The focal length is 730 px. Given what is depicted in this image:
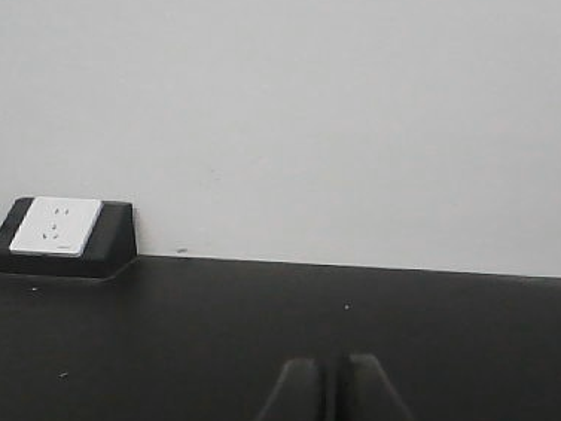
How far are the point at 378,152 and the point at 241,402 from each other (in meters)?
0.373

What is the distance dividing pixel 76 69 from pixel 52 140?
0.096 m

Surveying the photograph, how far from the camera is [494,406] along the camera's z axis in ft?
1.899

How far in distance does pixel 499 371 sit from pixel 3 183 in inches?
25.69

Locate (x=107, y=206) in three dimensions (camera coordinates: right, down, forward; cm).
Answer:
(-20.9, -0.5, 91.7)

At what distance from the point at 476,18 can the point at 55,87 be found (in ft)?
1.632

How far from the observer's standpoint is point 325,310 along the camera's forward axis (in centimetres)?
76.3

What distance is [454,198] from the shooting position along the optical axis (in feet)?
2.799

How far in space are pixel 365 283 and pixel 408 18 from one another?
0.980ft

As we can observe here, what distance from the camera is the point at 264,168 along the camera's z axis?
34.93 inches

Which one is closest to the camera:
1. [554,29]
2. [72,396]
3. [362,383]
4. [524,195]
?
[362,383]

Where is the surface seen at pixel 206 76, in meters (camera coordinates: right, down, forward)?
(-0.086, -0.156, 0.870)

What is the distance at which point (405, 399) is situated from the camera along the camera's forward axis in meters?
0.582

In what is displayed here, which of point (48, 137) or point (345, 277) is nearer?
point (345, 277)

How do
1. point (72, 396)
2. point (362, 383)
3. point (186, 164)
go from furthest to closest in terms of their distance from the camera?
point (186, 164) → point (72, 396) → point (362, 383)

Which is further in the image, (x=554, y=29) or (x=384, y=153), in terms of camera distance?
(x=384, y=153)

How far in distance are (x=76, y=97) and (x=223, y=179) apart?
0.200m

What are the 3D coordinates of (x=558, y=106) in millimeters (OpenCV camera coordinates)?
(308, -116, 803)

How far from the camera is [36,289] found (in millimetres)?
834

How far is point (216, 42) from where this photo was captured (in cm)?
85.6

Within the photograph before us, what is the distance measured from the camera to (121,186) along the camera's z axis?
3.051ft

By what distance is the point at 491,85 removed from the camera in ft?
2.657

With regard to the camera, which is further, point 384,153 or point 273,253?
point 273,253
